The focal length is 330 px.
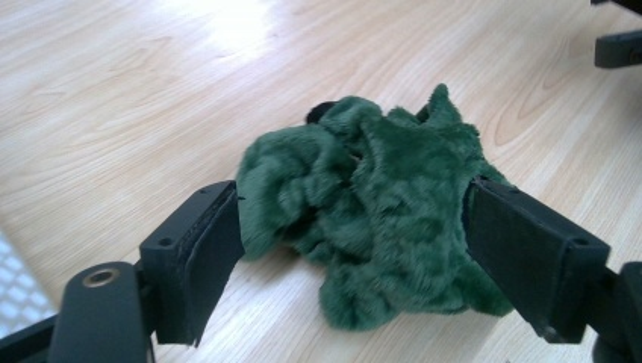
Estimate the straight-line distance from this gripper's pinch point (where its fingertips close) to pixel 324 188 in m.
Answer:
0.05

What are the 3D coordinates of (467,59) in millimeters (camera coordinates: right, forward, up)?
(136, 305, 114)

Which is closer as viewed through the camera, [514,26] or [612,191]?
[612,191]

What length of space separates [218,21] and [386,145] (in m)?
0.24

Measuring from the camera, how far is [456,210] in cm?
14.7

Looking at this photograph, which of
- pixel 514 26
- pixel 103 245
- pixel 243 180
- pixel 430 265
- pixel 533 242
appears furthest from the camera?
pixel 514 26

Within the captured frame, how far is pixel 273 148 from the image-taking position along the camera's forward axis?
185 millimetres

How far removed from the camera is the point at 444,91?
0.719ft

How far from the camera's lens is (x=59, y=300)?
191 mm

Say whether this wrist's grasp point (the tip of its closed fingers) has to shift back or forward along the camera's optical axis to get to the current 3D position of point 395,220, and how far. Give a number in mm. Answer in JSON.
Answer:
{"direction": "forward", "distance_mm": 24}

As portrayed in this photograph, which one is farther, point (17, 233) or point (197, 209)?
point (17, 233)

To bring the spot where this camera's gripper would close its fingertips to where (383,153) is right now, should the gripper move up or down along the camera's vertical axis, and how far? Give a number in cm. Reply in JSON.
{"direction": "up", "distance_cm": 2.0}

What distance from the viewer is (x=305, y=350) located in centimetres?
18.7

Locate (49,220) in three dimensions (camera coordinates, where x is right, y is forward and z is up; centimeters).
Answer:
(-17.8, 21.3, -2.5)

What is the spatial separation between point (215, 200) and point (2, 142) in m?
0.26

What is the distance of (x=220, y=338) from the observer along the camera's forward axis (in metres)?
0.19

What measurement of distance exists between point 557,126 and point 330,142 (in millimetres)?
224

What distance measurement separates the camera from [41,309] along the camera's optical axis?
0.603 feet

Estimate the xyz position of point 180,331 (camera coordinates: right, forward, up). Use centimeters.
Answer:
(-3.0, 6.9, -3.2)

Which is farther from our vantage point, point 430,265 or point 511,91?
point 511,91

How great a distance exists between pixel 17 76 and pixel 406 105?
0.32 metres

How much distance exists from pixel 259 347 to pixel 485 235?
5.87 inches

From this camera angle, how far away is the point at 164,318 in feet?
0.22

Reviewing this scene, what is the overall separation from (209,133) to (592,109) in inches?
12.82

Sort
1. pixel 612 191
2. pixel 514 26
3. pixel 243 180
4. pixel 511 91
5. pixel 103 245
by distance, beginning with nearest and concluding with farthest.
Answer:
1. pixel 243 180
2. pixel 103 245
3. pixel 612 191
4. pixel 511 91
5. pixel 514 26

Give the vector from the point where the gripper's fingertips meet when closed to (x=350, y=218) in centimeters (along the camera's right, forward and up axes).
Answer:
(0.5, 5.4, -1.1)

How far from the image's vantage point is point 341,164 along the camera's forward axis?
0.17 meters
